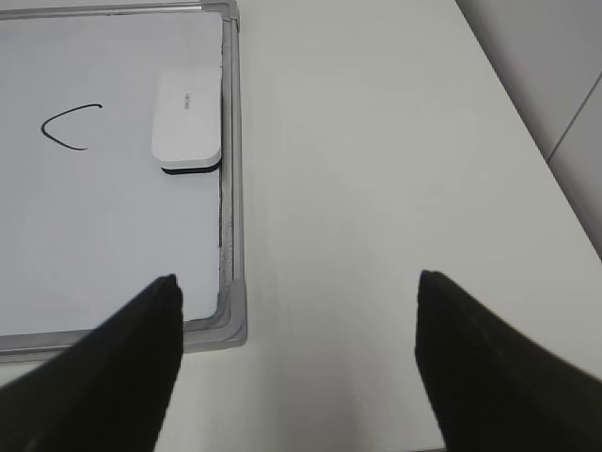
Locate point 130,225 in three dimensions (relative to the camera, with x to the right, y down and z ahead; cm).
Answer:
(-14.6, 1.4, 39.1)

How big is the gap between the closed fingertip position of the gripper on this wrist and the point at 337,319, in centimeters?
23.1

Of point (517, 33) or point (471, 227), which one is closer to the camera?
point (471, 227)

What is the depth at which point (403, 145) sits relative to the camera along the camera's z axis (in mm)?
453

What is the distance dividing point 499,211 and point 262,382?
24.5 cm

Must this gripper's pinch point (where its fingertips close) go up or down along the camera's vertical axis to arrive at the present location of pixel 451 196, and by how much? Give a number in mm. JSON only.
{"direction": "up", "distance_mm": 36}

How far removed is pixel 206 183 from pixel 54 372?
0.346m

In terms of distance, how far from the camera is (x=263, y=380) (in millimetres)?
317

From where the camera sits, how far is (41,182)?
0.420 metres

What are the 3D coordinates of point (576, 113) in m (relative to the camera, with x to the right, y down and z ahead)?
(0.253, -0.088, 0.431)

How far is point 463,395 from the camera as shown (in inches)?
3.68

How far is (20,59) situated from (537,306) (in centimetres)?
58.4

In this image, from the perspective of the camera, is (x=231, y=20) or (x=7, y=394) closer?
(x=7, y=394)

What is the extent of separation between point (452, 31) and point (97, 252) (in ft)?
1.559

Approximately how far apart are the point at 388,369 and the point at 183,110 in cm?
30.9

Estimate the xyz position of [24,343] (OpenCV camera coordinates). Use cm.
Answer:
(-19.5, 9.4, 32.7)

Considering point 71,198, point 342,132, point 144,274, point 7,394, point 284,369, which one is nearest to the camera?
point 7,394

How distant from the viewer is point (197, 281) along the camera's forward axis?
355 mm

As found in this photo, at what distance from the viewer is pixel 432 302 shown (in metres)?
0.108

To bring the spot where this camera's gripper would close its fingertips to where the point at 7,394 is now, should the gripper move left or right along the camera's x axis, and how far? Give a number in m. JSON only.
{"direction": "left", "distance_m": 0.043}

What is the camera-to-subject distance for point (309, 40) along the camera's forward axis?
56.2cm

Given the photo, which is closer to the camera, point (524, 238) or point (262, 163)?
point (524, 238)

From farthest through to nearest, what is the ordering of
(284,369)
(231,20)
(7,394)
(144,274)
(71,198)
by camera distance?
1. (231,20)
2. (71,198)
3. (144,274)
4. (284,369)
5. (7,394)

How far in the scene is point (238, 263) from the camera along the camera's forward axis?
14.30 inches

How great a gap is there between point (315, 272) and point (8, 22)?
1.701 feet

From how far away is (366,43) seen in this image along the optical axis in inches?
21.99

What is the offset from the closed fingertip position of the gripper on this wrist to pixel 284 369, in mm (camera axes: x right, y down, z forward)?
(-12, 86, 200)
